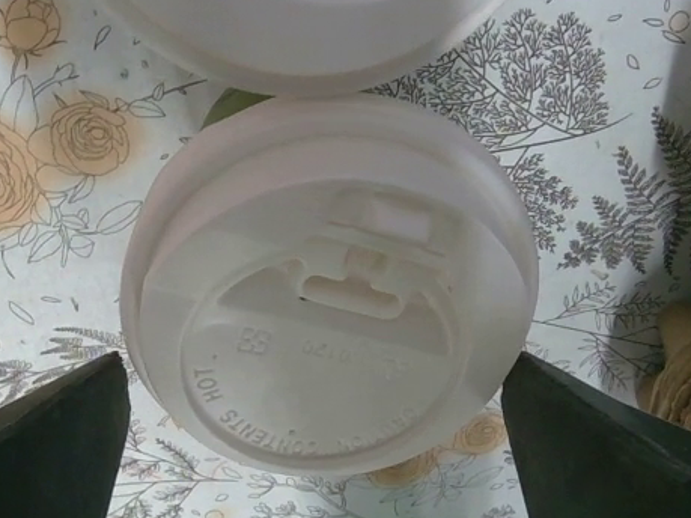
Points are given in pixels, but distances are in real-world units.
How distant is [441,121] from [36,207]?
6.63 inches

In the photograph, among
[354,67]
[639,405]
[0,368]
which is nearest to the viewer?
[354,67]

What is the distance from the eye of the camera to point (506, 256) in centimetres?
12.5

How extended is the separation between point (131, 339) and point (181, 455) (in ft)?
0.61

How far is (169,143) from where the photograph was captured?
229mm

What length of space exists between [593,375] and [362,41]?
24.9 cm

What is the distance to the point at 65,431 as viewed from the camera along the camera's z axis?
0.359 feet

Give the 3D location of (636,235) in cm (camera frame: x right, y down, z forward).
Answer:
(12.1, -0.9, 27.7)

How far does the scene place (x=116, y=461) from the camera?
0.14 meters

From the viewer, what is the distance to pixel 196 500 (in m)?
0.31

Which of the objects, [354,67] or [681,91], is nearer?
[354,67]

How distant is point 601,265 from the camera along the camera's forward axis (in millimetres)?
282

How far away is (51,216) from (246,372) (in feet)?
0.45

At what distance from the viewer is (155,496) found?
306 millimetres

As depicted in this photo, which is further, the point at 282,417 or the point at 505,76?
the point at 505,76

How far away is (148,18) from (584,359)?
26.0 cm

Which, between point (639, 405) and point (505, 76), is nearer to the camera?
point (505, 76)

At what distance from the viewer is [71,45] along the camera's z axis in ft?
0.69

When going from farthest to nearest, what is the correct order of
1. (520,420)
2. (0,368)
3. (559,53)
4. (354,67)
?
1. (0,368)
2. (559,53)
3. (520,420)
4. (354,67)

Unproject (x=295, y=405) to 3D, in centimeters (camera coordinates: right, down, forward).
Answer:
(-1.1, 3.2, 14.1)

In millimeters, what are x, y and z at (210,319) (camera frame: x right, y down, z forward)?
(-27, 12, 127)

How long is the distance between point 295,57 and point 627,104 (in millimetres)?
180

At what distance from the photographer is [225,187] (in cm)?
11.6
